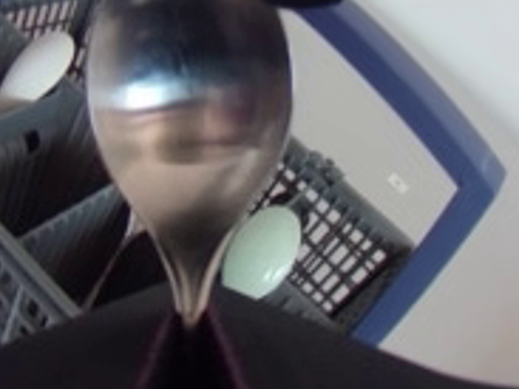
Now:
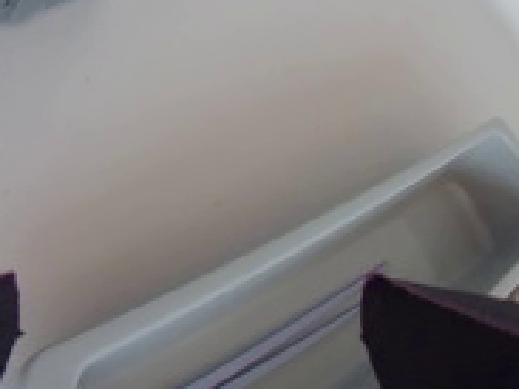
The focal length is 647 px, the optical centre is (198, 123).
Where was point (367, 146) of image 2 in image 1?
out of view
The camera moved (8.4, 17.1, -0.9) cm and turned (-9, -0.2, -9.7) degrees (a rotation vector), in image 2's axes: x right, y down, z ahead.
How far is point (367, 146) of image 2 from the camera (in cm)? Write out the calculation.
In image 1: out of view, so can't triangulate
Depth by eye ≈ 41.9 cm
